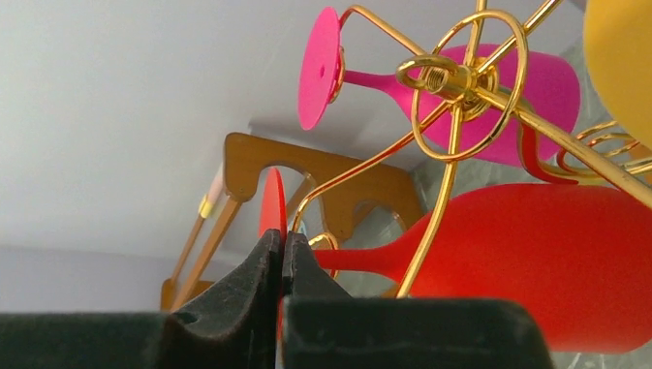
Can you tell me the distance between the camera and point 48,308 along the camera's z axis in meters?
0.815

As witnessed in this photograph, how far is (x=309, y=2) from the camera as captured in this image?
416 millimetres

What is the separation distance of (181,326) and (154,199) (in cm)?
75.1

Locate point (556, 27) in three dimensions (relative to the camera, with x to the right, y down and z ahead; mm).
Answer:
(248, -169, 467)

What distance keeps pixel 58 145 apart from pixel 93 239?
13.34 inches

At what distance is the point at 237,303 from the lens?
85 millimetres

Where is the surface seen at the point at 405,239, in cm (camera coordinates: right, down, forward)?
(3.5, 2.4, 18.7)

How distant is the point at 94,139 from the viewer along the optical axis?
57.4cm

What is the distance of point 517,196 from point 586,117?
325mm

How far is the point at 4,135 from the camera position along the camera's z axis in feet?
1.795

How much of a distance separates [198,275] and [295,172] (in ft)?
0.754

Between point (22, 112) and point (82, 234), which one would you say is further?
point (82, 234)

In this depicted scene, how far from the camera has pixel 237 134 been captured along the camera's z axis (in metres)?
0.564

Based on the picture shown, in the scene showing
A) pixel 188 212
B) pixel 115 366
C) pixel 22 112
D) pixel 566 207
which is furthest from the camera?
pixel 188 212

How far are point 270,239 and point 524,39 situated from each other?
4.11 inches

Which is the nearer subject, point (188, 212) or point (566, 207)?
point (566, 207)

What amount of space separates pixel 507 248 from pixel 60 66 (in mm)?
495

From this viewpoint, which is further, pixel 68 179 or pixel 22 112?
pixel 68 179

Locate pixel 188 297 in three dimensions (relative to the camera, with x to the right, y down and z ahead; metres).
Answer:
(-0.245, 0.202, 0.731)

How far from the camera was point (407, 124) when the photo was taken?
594 millimetres

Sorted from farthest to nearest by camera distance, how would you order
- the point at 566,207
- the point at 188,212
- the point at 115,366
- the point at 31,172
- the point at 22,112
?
the point at 188,212
the point at 31,172
the point at 22,112
the point at 566,207
the point at 115,366

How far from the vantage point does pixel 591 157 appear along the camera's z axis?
4.80 inches

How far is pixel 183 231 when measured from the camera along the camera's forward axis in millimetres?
846
